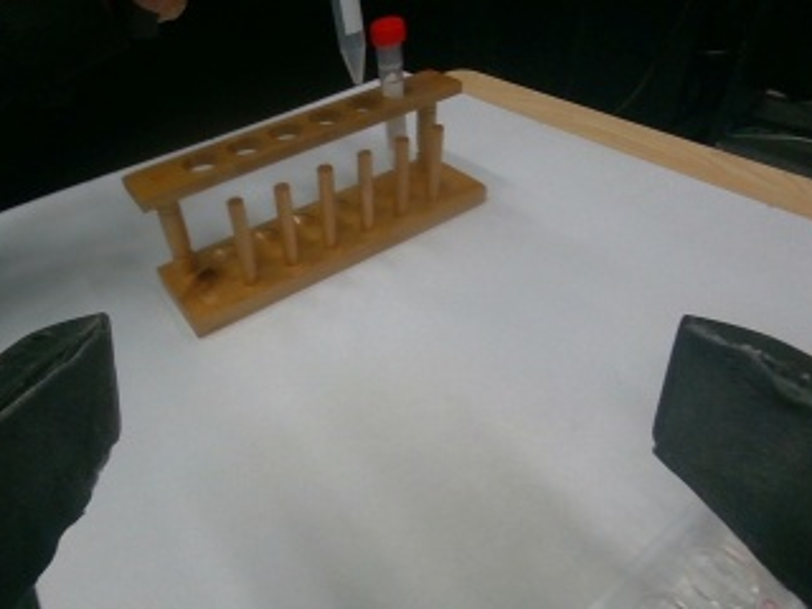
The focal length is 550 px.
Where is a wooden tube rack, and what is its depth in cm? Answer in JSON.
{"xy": [227, 277], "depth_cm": 35.8}
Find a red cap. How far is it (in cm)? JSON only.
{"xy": [386, 26], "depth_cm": 34.9}
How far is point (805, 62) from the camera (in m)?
1.73
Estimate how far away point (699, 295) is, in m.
0.33
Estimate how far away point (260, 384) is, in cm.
30.7
